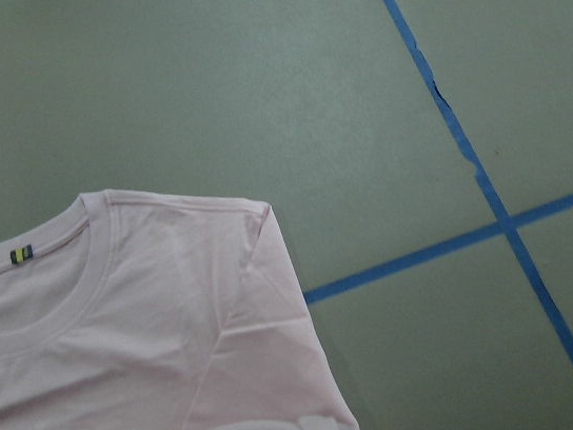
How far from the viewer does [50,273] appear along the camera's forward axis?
380mm

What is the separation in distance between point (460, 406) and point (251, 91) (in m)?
0.299

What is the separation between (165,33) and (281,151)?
165 mm

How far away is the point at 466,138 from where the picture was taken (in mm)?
400

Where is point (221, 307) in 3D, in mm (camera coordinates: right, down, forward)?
(-48, 69, 364)

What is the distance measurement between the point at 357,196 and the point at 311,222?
43mm

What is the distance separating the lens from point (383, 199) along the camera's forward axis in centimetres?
38.6

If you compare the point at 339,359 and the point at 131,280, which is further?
the point at 131,280

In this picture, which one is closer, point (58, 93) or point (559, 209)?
point (559, 209)

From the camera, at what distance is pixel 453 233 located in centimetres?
37.3

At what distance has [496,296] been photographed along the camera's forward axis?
1.166ft

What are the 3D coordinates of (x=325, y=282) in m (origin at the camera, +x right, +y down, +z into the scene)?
(0.030, 0.051, 0.366)

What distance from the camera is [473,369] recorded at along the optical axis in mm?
340

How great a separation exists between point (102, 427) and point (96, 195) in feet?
0.581

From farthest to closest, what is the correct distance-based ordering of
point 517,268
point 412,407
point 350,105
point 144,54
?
1. point 144,54
2. point 350,105
3. point 517,268
4. point 412,407

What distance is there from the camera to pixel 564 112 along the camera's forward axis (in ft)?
1.321

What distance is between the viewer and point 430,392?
0.336 meters

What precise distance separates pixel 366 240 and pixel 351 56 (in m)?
0.171

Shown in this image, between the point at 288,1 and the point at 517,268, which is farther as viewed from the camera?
the point at 288,1

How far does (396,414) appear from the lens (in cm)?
33.3

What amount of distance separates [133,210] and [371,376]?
224 mm

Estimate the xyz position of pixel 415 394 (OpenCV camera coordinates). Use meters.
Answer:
(0.090, 0.125, 0.336)

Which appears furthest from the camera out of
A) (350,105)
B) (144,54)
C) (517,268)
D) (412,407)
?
(144,54)
